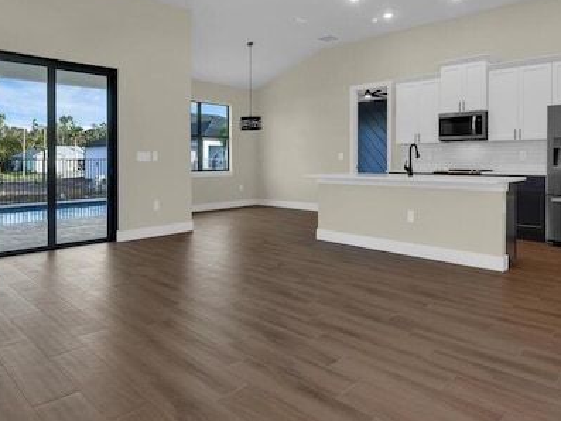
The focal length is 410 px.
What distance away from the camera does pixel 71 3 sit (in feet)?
15.7

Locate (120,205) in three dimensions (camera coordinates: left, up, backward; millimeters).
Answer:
(2163, 95, -5526)

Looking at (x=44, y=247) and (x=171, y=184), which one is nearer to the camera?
(x=44, y=247)

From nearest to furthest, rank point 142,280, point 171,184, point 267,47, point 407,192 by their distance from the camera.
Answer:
point 142,280 < point 407,192 < point 171,184 < point 267,47

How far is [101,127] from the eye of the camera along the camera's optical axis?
17.6 feet

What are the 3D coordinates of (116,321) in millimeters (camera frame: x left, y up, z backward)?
(1109, -729, -2854)

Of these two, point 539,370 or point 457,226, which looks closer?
point 539,370

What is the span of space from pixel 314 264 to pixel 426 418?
8.42 ft

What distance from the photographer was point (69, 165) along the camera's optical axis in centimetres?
513

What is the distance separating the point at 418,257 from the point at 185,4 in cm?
476

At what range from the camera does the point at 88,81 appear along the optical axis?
17.0ft

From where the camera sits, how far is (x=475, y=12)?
612cm

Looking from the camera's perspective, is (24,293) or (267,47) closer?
(24,293)

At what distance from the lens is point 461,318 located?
2.91 meters

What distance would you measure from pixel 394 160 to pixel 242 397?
19.7 feet

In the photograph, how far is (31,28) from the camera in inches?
178

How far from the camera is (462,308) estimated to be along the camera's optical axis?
3098mm

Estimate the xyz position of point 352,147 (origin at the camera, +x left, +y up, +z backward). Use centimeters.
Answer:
(-141, 127, -796)

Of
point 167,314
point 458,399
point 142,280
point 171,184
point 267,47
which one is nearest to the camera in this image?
point 458,399

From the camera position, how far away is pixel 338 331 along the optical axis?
8.89 feet

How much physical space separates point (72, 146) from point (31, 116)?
58 cm

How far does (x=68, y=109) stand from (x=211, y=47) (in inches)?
129

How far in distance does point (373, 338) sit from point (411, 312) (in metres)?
0.55
